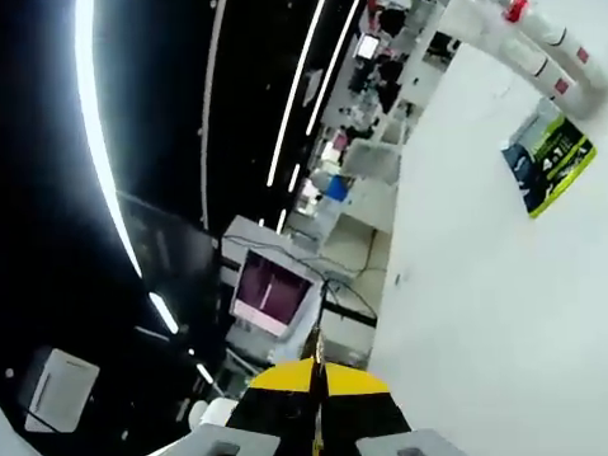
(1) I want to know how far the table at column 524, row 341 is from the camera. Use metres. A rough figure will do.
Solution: 0.17m
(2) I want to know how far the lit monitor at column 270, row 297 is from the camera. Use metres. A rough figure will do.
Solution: 0.83m
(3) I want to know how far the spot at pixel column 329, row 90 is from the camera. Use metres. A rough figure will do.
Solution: 5.37m
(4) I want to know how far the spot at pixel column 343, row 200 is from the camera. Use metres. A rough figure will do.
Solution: 3.12m
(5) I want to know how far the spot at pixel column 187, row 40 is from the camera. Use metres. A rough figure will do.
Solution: 1.99m
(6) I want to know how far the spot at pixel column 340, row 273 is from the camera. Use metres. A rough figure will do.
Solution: 3.99m
